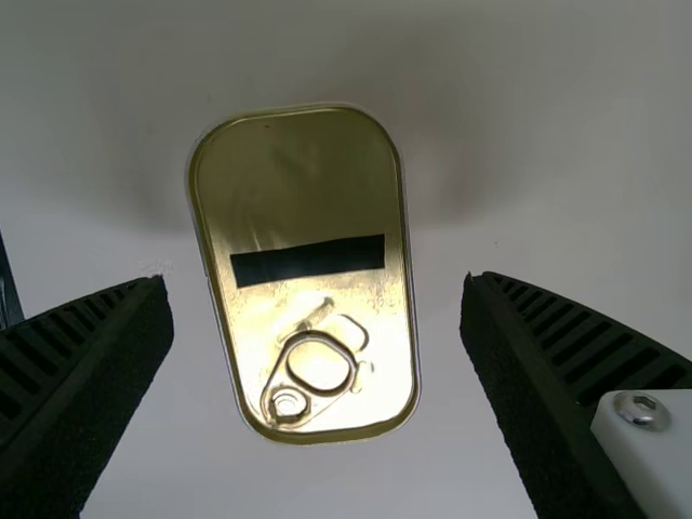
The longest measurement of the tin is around 10.0 centimetres.
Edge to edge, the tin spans 5.8 centimetres.
